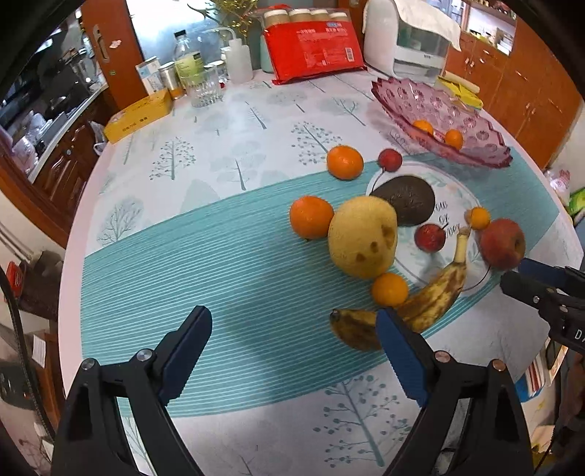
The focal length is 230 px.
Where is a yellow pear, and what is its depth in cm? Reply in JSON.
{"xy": [362, 237], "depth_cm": 16.3}
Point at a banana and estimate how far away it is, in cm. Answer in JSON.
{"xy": [354, 326], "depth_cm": 14.2}
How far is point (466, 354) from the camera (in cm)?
16.1
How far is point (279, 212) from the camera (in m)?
0.250
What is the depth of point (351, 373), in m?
0.169
